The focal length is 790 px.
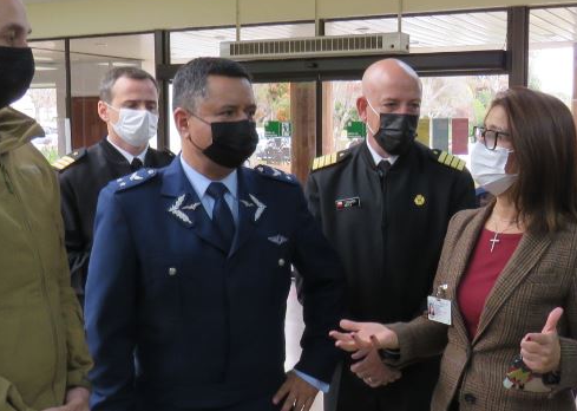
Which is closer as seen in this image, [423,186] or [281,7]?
[423,186]

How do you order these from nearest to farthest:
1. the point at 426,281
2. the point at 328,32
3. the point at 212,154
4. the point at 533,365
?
the point at 533,365
the point at 212,154
the point at 426,281
the point at 328,32

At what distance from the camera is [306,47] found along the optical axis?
27.8ft

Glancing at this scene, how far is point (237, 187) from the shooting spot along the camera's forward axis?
209cm

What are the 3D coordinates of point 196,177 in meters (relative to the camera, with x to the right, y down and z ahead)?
(-0.24, -0.07, 2.04)

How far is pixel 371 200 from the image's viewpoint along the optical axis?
8.43 feet

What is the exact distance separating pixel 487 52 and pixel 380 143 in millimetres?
5633

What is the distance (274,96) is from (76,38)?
2865 millimetres

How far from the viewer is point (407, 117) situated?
8.53 ft

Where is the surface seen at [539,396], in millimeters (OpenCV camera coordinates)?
(572, 434, 1810)

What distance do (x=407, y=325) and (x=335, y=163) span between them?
2.51 ft

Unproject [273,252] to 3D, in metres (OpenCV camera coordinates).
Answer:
(-0.04, 0.12, 2.02)

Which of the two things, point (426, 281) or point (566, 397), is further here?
point (426, 281)

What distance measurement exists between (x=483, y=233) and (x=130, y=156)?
1503mm

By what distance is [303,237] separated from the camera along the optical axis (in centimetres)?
215

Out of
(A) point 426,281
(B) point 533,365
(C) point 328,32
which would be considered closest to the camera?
(B) point 533,365

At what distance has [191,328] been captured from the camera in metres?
1.90

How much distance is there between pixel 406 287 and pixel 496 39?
596 cm

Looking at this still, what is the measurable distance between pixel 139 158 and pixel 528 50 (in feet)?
18.6

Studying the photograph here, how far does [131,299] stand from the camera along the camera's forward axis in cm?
190

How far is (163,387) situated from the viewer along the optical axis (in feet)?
6.25

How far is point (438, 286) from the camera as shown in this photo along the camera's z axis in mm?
2076

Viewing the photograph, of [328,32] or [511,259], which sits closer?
[511,259]
